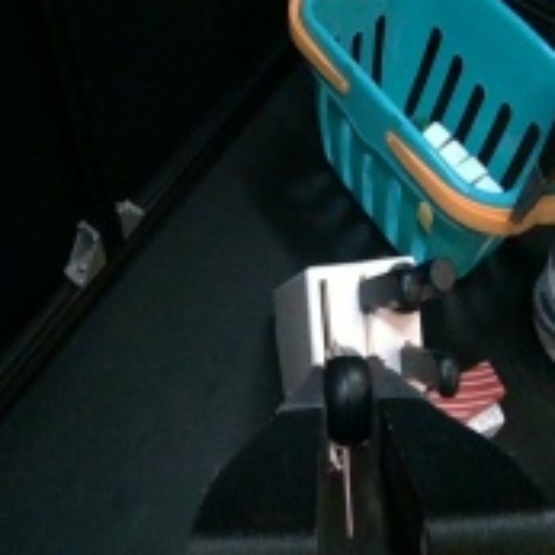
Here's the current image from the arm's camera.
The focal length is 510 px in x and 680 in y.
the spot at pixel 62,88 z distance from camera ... 325 millimeters
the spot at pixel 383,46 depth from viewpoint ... 526 millimeters
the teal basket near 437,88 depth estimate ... 518 millimeters
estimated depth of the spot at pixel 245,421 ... 388 millimeters
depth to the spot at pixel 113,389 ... 394 millimeters
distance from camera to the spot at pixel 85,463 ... 367 millimeters
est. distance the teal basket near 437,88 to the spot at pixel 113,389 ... 382 millimeters
